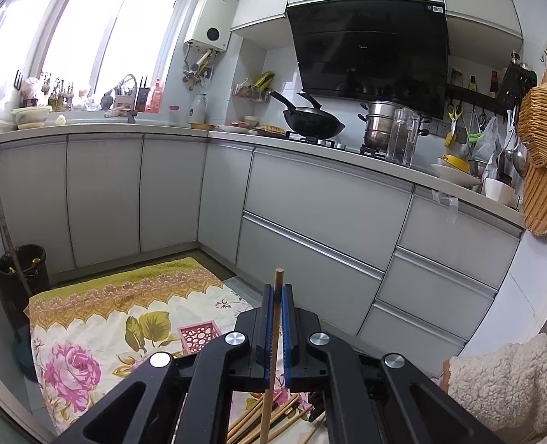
**So is the point at 103,107 further from the camera than 200 cm, would you say? Reply YES or NO.**
NO

**Give the 3D distance separating the point at 282,225 and the point at 103,107. (in centimetres) Digits only.**
144.0

**Let me know the depth of the point at 351,335. (in centimetres) Digits only.**
89.9

**camera to the point at 470,340 distance pls
(in centimetres) Digits only.**
56.2

